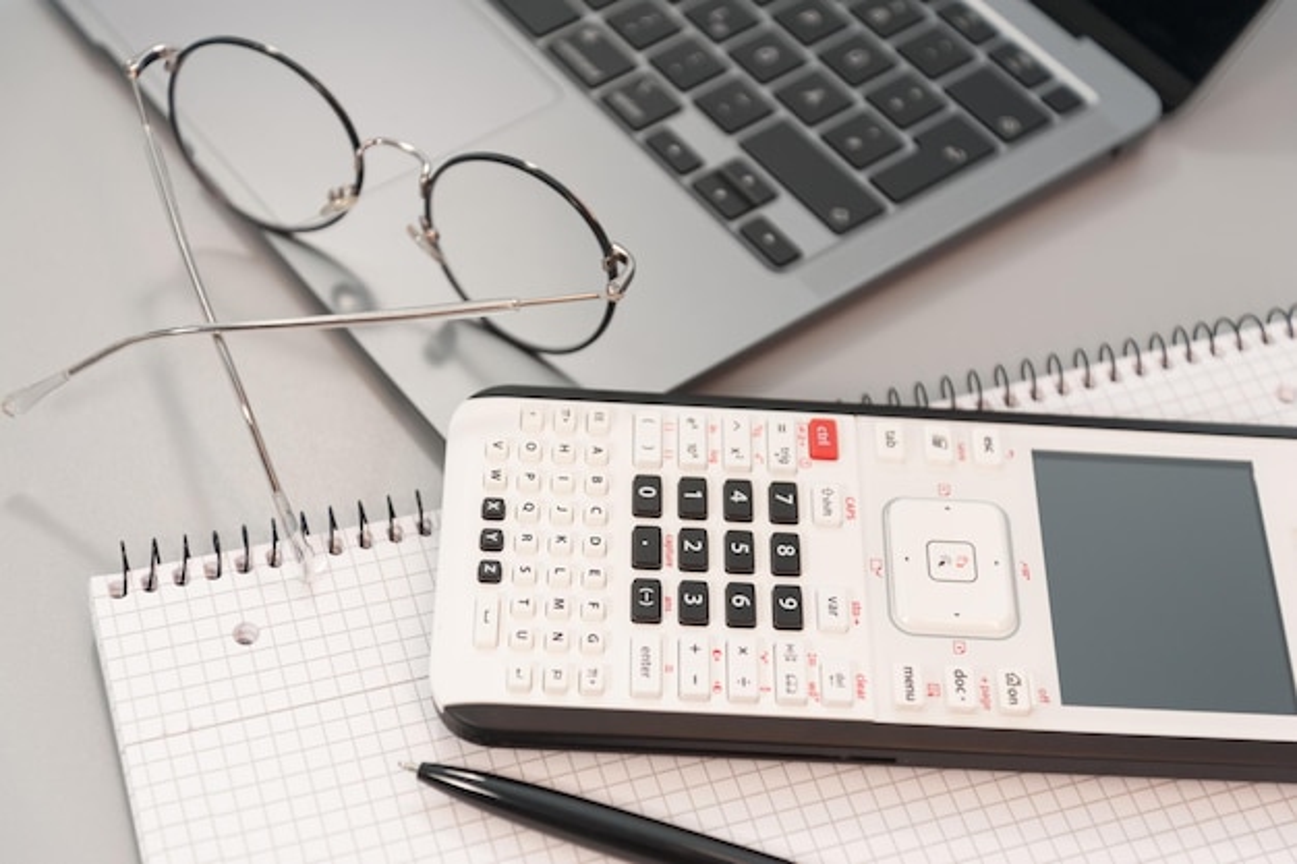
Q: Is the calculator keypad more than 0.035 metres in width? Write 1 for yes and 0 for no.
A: 1
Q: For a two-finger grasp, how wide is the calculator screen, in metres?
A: About 0.068 metres.
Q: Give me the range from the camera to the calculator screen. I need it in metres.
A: About 0.526 metres.
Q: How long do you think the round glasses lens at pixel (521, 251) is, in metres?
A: About 0.054 metres.
